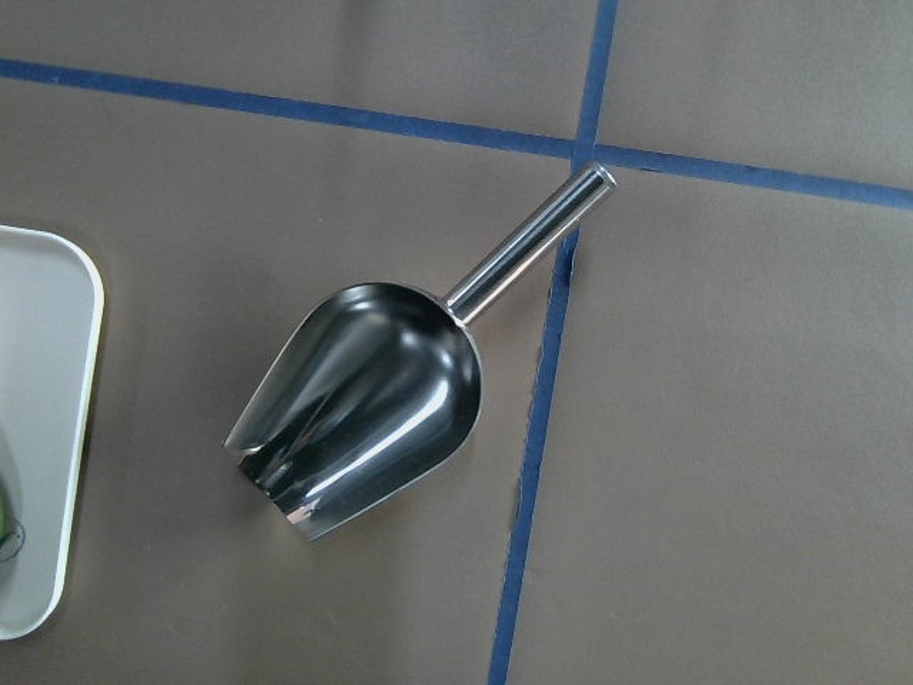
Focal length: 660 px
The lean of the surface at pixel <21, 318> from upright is 90°.
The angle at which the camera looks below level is 87°.
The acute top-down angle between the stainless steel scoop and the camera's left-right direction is 47°.
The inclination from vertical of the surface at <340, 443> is 82°.
